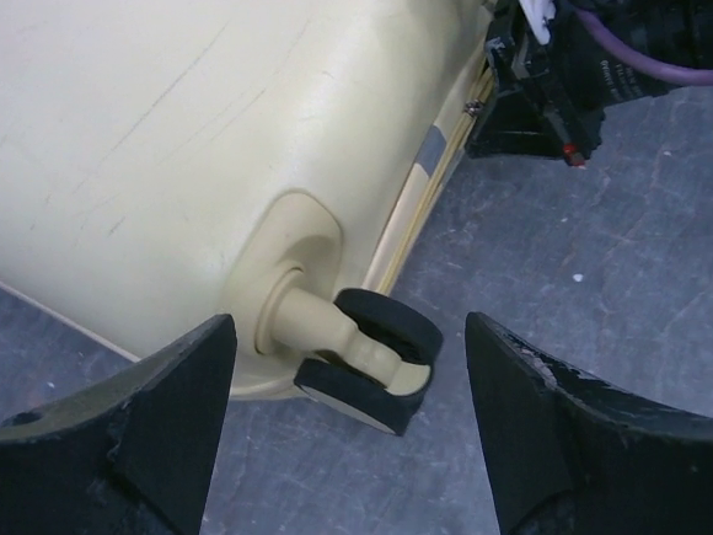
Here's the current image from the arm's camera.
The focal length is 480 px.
If I drew a straight line from the spot at pixel [583, 341] to the black wheel at [403, 320], how long would it be? Give it in inches. Reply in plain English.
Taking depth into account, the spot at pixel [583, 341] and the black wheel at [403, 320] are 9.5 inches apart.
From the camera, how far is the black wheel at [403, 320]? Give it in inches. Reply in plain English.
The distance between the lens and the black wheel at [403, 320] is 8.1 inches.
What depth would a depth sensor at the camera report for the spot at pixel [262, 182]? Give it in inches. Reply in plain English.
From the viewpoint of this photo, the spot at pixel [262, 182] is 7.9 inches away.
